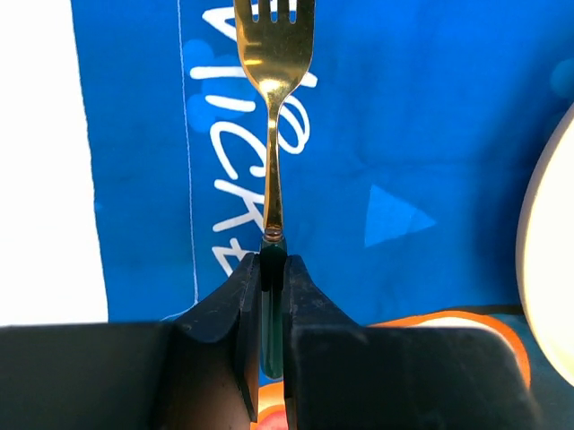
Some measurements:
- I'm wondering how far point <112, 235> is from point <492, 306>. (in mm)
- 193 millimetres
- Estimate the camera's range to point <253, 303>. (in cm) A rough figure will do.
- 9 centimetres
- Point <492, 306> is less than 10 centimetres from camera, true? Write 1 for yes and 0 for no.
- 0
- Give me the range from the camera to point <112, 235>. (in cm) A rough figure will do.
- 17 centimetres
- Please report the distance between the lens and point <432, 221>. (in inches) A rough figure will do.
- 6 inches
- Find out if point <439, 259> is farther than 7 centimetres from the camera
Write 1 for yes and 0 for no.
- 1
